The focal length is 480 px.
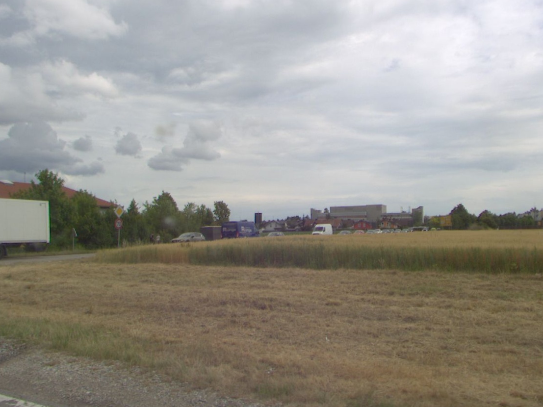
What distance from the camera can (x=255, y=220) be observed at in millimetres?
73116

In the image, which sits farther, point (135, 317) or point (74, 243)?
point (74, 243)

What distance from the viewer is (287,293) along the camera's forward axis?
1222cm

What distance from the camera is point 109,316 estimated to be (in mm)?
9110

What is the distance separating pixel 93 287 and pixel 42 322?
5.45m

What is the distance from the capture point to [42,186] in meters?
49.4

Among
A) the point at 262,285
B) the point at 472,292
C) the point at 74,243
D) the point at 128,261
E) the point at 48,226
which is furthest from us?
the point at 74,243

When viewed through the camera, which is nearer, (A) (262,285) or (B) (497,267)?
(A) (262,285)

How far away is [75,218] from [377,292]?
150 feet

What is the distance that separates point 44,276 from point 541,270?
17143mm

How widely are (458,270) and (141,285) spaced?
1138 centimetres

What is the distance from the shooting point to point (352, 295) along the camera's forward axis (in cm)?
1215

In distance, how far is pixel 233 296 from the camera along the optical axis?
1174 centimetres

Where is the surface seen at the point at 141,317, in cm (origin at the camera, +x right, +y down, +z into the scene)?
(-242, 203, 890)

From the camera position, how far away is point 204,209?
246ft

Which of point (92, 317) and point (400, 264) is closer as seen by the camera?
point (92, 317)

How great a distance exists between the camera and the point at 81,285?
46.6 ft

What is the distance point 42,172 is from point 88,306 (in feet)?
146

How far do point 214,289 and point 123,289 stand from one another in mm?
2499

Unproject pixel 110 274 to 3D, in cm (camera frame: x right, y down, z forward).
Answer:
(-583, 248, 1746)

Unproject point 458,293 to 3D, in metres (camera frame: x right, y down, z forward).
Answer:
(4.75, 2.21, 12.04)

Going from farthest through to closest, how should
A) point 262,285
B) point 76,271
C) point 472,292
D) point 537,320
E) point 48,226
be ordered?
point 48,226, point 76,271, point 262,285, point 472,292, point 537,320

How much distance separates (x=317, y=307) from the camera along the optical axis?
10177 millimetres
